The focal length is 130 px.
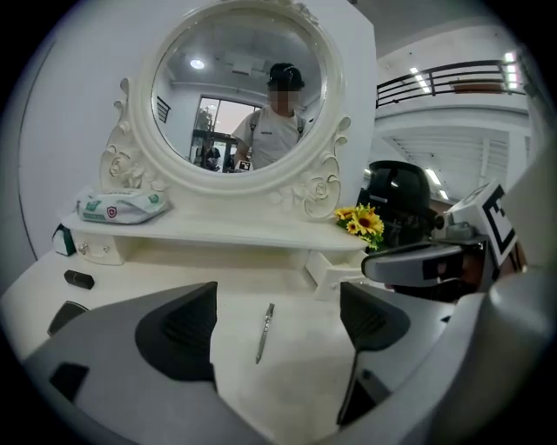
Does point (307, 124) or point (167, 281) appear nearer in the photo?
point (167, 281)

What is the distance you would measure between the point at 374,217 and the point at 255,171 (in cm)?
35.1

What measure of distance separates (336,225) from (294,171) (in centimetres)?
22.9

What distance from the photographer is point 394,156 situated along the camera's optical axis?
2.704 metres

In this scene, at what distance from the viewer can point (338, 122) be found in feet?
0.926

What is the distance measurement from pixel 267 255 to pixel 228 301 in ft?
0.527

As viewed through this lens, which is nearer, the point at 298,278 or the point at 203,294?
the point at 203,294

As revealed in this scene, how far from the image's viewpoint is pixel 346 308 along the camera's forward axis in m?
0.085

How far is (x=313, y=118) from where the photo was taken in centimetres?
28.9

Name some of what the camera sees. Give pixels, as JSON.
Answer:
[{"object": "oval mirror", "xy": [236, 95]}]

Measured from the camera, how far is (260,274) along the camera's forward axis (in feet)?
0.866

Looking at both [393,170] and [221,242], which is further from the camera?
[393,170]

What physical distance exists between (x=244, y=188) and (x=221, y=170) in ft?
0.217

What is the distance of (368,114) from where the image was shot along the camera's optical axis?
35.1cm

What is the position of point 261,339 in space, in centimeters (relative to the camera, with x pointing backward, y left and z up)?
(-13.6, 2.5, -15.3)

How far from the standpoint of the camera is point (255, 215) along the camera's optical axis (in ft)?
1.049

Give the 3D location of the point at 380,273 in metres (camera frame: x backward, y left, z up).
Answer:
(-0.111, -0.103, -0.053)

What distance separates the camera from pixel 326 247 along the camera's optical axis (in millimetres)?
250
